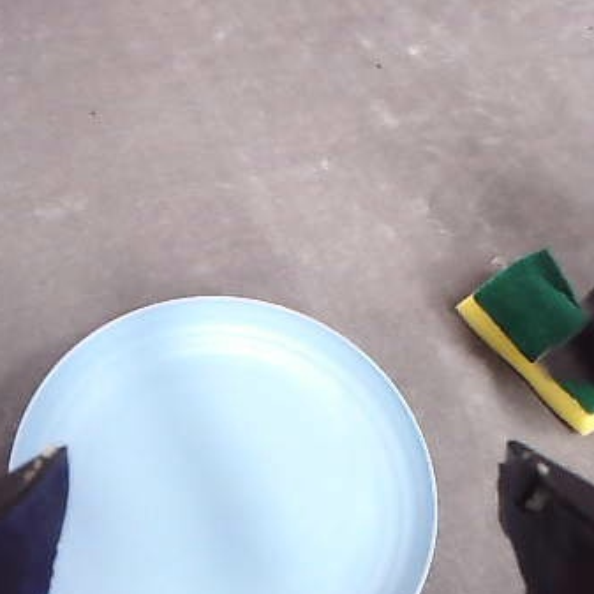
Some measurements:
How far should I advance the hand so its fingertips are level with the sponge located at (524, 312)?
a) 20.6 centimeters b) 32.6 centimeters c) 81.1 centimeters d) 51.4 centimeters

b

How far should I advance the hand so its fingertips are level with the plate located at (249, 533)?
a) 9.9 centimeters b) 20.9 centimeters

b

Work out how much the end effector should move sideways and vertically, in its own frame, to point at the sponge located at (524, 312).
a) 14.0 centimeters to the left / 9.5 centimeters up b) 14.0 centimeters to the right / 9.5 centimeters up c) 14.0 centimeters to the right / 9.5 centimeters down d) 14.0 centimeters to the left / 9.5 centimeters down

c

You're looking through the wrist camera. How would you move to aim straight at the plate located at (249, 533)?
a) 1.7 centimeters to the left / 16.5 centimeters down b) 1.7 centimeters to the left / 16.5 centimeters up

a

